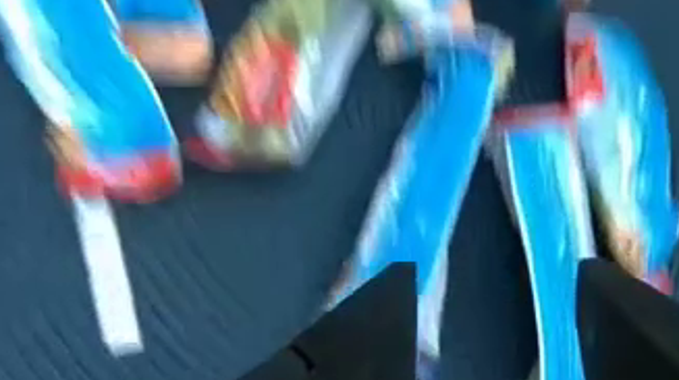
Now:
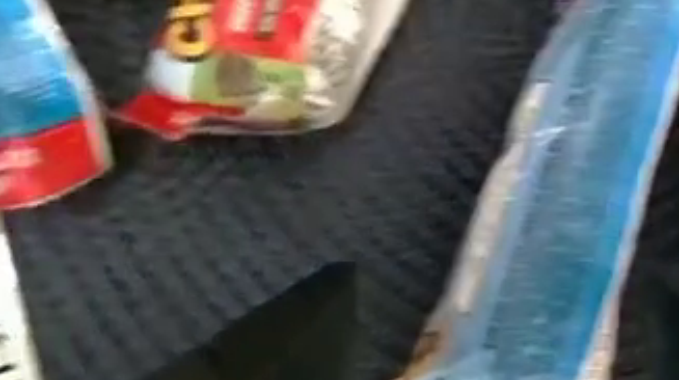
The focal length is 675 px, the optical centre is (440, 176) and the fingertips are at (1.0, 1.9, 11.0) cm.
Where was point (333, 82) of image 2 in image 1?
[301, 141]
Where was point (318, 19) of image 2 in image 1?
[295, 109]
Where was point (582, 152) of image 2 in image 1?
[426, 183]
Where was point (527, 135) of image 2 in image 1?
[398, 175]
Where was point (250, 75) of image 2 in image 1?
[260, 133]
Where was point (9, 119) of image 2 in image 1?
[137, 147]
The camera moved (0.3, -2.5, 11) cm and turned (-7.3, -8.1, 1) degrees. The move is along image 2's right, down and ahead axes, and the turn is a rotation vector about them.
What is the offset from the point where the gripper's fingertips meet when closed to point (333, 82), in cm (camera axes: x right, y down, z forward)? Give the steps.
In image 1: (301, 141)
Lens distortion: small
With the camera's turn undone = (301, 141) rotated by (7.3, 8.1, -1) degrees = (396, 57)
Parallax in x = 396 - 333 = 63 px
Pixels from centre = 396 - 440 = -44 px
Depth = (focal length * move right - pixels from centre * move ahead) / parallax = (675 * 0.3 - (-44) * 11) / 63 = (202.5 - (-484)) / 63 = 686.5 / 63 = 10.9 cm
Right of the camera = (x - centre x) * depth / focal length = (333 - 440) * 10.9 / 675 = -1.7 cm
Down from the camera = (y - centre y) * depth / focal length = (82 - 176) * 10.9 / 675 = -1.5 cm
From the fingertips = (right, down, depth) - fingertips = (-1.7, -1.5, 10.9) - (1.0, 1.9, 11.0) = (-2.7, -3.4, -0.1) cm
Between the fingers? no
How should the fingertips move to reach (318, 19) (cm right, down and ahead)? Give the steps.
In image 1: (295, 109)
Lens distortion: small
With the camera's turn undone = (295, 109) rotated by (7.3, 8.1, -1) degrees = (389, 24)
Parallax in x = 389 - 318 = 71 px
Pixels from centre = 389 - 440 = -51 px
Depth = (focal length * move right - pixels from centre * move ahead) / parallax = (675 * 0.3 - (-51) * 11) / 71 = (202.5 - (-561)) / 71 = 763.5 / 71 = 10.8 cm
Right of the camera = (x - centre x) * depth / focal length = (318 - 440) * 10.8 / 675 = -2.0 cm
Down from the camera = (y - centre y) * depth / focal length = (19 - 176) * 10.8 / 675 = -2.5 cm
From the fingertips = (right, down, depth) - fingertips = (-2.0, -2.5, 10.8) - (1.0, 1.9, 11.0) = (-3.0, -4.4, -0.2) cm
Between the fingers? no
